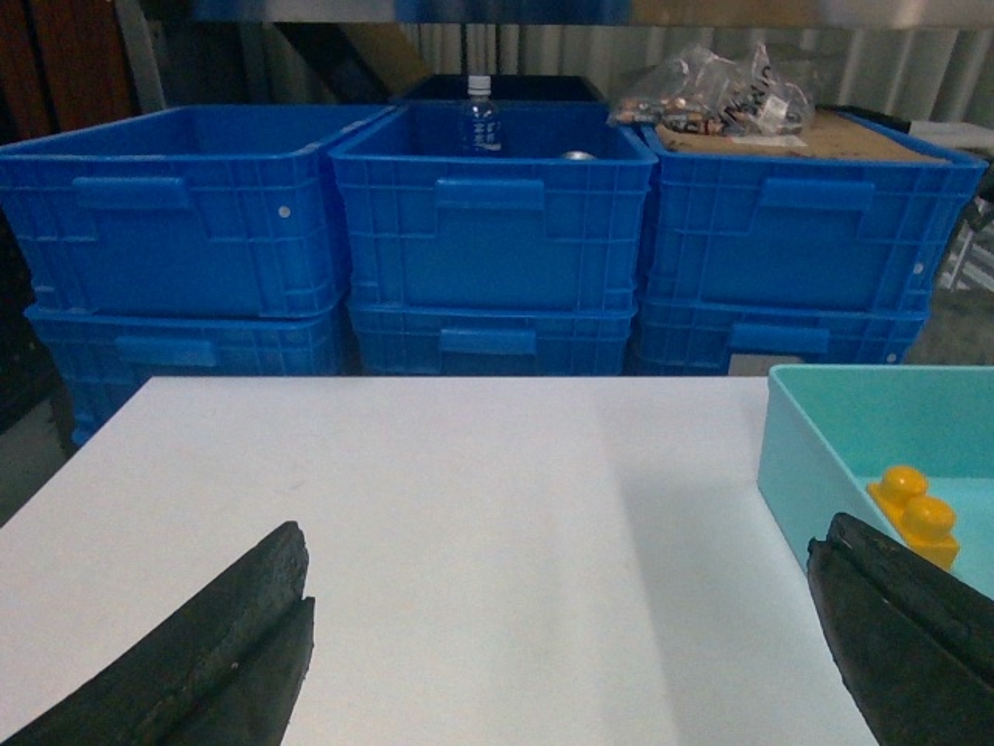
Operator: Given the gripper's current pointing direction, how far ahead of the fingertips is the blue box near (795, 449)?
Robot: 26.3 cm
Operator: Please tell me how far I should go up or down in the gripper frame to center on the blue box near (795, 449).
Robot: 17.8 cm down
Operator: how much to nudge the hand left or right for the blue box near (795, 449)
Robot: 18.2 cm right
